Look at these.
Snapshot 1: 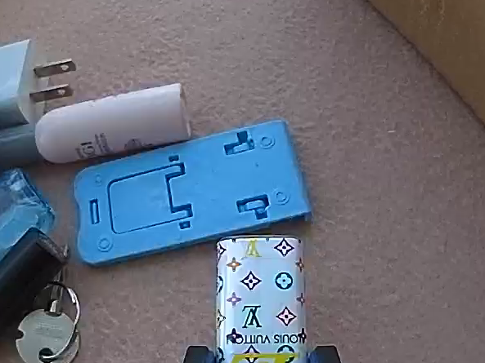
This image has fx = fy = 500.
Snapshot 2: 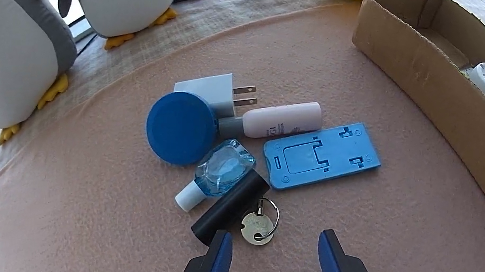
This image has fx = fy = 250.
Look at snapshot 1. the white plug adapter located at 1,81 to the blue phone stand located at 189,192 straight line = 3.3 in
